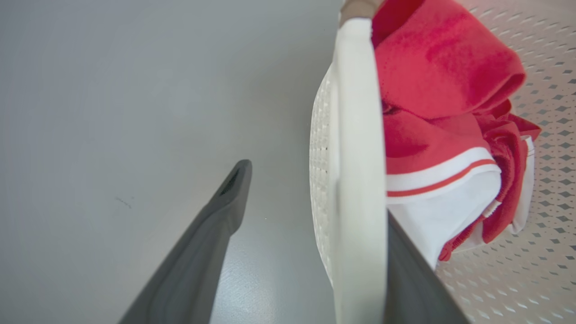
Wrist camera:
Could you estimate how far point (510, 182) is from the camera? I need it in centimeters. About 14.2 centimeters
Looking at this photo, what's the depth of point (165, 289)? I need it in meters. About 0.054 meters
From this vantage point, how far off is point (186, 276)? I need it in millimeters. About 58 millimeters
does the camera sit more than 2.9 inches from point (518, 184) Yes
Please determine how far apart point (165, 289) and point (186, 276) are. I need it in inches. About 0.2 inches
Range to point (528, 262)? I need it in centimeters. About 17.8 centimeters
